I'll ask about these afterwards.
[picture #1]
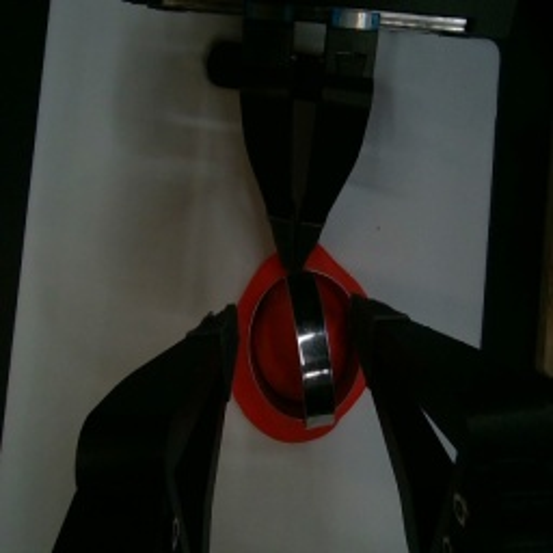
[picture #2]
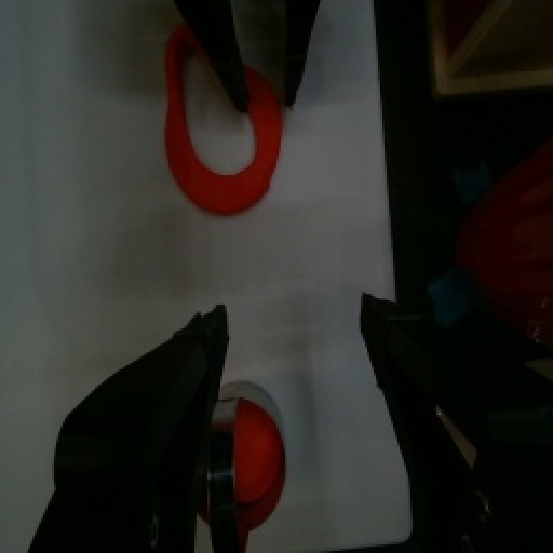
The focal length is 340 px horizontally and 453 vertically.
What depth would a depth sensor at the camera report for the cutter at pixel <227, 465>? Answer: Roughly 14 centimetres from the viewpoint.
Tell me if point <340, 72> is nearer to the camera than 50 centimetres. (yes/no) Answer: Yes
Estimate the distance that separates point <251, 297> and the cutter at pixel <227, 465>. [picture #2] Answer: 9 centimetres or so.
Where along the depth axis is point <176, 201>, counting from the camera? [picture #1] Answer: Somewhere near 20 centimetres.
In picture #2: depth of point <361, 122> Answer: 22 centimetres.
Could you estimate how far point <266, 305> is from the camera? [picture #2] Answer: The depth is 21 centimetres.
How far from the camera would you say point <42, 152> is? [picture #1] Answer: It's 20 centimetres away.
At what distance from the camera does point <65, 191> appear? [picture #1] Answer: About 20 centimetres from the camera.
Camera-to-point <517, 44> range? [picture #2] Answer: Close to 19 centimetres.
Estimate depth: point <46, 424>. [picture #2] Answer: Looks like 21 centimetres.
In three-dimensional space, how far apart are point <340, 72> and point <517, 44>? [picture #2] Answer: Somewhere around 10 centimetres.
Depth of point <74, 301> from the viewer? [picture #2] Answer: 21 centimetres or so.
